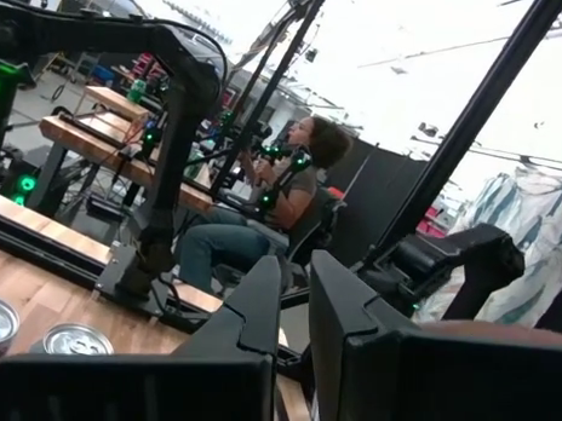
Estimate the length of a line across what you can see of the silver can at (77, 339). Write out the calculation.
Real size ≈ 5.2 cm
Edge pixels: (43, 338), (108, 340)
Apparent size = sqrt((108 - 43)^2 + (340 - 338)^2) = 65 px
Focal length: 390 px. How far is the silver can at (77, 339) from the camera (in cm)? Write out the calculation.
Depth = focal length * real size / apparent size = 390 * 5.2 / 65 = 31.2 cm
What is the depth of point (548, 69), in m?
3.638
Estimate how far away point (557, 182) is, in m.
2.222
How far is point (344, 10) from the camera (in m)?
4.771
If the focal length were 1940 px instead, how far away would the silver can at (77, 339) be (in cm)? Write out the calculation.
Depth = focal length * real size / apparent size = 1940 * 5.2 / 65 = 155.2 cm
